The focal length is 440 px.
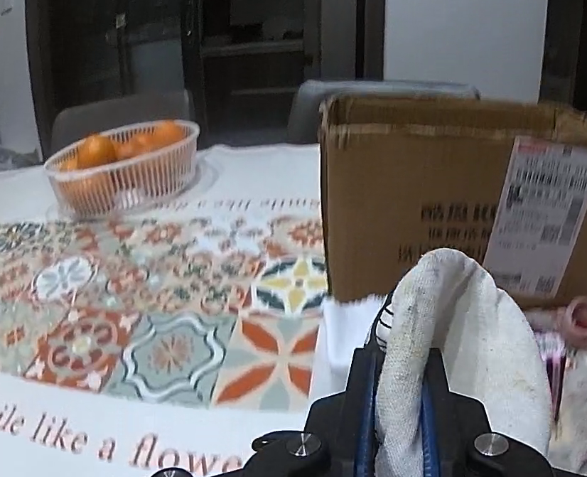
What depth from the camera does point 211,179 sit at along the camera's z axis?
0.664 metres

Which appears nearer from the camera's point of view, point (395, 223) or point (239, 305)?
point (395, 223)

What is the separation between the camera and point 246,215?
0.539 meters

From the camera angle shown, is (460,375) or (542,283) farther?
(542,283)

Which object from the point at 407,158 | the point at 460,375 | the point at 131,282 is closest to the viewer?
the point at 460,375

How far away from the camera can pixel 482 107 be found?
1.251 ft

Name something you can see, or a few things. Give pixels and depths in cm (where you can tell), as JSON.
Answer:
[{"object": "tabletop", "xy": [11, 407]}, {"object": "cardboard box", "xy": [472, 194], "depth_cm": 28.0}, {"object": "patterned runner", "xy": [117, 308], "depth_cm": 38.8}]

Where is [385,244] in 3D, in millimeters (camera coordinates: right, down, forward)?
(66, 5, 308)

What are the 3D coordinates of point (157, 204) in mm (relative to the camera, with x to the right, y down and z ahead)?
(-195, -48, 600)

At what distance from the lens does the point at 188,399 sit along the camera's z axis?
0.931ft

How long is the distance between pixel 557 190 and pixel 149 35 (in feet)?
5.810

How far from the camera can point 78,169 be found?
0.610m

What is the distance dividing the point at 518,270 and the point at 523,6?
4.569 ft

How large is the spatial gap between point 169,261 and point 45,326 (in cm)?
15.2

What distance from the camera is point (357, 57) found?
59.79 inches

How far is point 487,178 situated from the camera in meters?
0.273

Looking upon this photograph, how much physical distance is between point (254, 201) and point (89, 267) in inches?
9.11

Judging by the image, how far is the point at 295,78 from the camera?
3312mm
